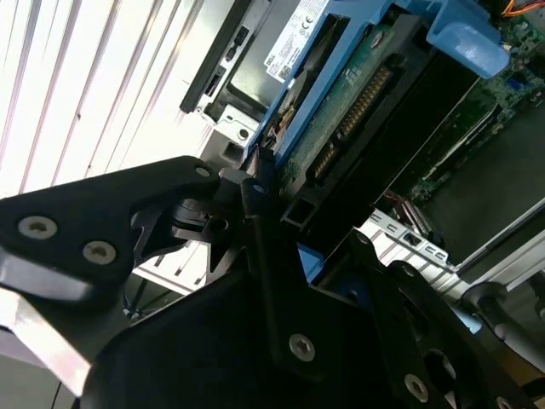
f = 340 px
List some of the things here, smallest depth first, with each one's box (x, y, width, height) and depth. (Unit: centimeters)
1. green circuit board: [278, 25, 116, 161], 11.5 cm
2. green circuit board: [410, 16, 135, 187], 36.7 cm

